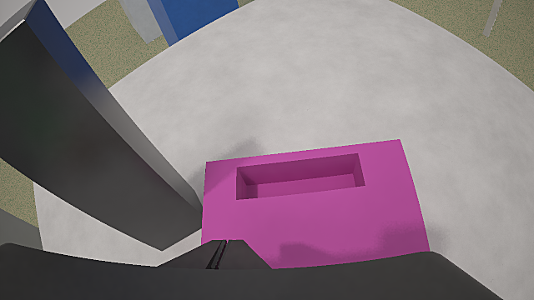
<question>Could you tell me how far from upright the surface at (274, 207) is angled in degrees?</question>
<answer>90°</answer>
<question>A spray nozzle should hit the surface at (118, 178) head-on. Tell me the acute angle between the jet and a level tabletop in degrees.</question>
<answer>0°</answer>
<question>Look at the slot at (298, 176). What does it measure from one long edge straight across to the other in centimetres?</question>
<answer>3.4 centimeters</answer>
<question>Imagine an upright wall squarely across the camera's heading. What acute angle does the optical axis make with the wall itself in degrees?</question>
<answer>33°</answer>
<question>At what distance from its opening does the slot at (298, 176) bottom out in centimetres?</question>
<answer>4.3 centimeters</answer>
